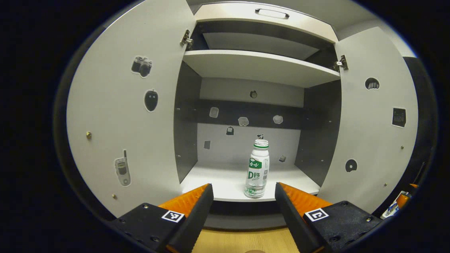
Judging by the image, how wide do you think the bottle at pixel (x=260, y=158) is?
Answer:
5.2 cm
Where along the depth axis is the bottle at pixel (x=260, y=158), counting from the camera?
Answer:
31.1 cm
